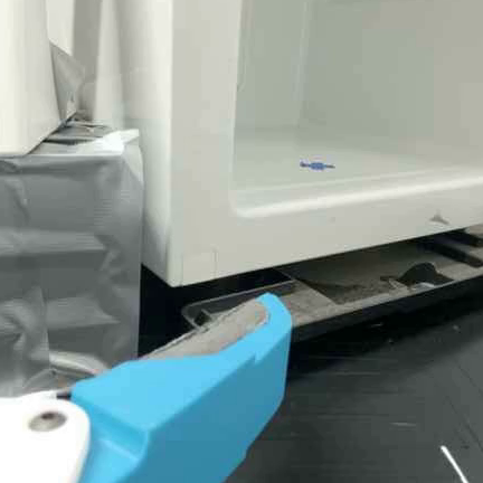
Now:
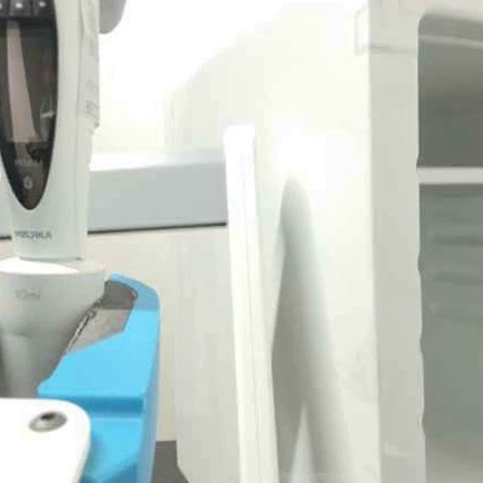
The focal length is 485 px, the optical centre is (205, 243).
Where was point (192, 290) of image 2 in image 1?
out of view
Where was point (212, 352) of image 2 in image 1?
out of view
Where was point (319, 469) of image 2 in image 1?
[117, 2]
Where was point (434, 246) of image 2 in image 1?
out of view
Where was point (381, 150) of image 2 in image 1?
out of view
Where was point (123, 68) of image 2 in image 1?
out of view
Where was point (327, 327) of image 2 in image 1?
out of view
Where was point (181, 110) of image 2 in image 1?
out of view
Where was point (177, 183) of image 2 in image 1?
out of view
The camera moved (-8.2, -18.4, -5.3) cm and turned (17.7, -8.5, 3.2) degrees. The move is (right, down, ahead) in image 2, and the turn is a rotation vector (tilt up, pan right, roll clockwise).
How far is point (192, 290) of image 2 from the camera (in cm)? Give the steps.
Same point in image 1: out of view, so can't triangulate
Depth ≈ 52.0 cm
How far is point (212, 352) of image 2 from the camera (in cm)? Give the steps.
Same point in image 1: out of view, so can't triangulate
Depth ≈ 46.4 cm
